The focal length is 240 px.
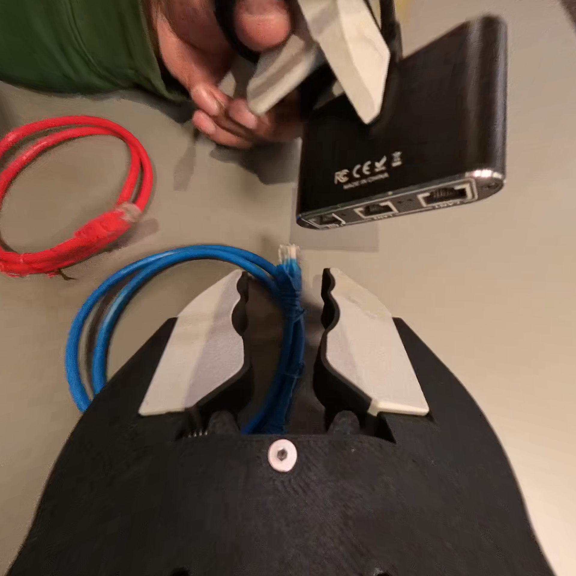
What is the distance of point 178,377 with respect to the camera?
70 mm

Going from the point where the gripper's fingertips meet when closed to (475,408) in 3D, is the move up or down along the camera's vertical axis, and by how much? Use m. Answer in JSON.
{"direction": "down", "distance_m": 0.040}

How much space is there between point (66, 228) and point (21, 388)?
0.111 meters

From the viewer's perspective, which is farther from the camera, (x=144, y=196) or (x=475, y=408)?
(x=144, y=196)

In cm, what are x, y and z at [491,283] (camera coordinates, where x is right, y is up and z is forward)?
(13.9, 0.3, 16.5)

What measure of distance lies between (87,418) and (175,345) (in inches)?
1.08

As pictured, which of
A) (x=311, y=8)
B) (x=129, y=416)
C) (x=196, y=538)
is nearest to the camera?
(x=196, y=538)

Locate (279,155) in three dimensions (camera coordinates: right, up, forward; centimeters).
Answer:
(-0.7, 10.9, 20.0)

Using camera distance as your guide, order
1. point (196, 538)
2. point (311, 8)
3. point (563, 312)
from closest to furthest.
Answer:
point (196, 538)
point (311, 8)
point (563, 312)

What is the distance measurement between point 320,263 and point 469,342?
10.7 centimetres

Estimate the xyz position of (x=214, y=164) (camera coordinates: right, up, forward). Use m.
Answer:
(-0.060, 0.101, 0.198)

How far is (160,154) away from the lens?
0.660ft

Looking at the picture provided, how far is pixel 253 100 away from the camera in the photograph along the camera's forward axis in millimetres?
116

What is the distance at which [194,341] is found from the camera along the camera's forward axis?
0.270 ft

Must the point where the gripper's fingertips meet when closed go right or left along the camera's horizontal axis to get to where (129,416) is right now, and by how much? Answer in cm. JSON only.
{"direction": "left", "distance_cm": 3.9}

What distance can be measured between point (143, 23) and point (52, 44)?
3.60 inches

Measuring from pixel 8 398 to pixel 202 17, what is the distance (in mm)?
248

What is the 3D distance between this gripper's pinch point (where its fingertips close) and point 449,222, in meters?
0.132

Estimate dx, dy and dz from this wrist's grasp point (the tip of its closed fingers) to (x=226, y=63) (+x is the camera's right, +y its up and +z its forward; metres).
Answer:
(-0.040, 0.144, 0.019)

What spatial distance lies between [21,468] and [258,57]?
25.4 centimetres

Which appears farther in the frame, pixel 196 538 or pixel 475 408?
pixel 475 408

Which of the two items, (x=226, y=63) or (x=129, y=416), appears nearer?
(x=129, y=416)

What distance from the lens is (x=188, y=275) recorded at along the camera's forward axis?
170 mm

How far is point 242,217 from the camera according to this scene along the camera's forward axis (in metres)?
0.183

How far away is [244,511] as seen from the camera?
0.043 meters

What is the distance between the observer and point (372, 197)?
88 mm

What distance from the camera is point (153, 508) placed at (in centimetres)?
4.3
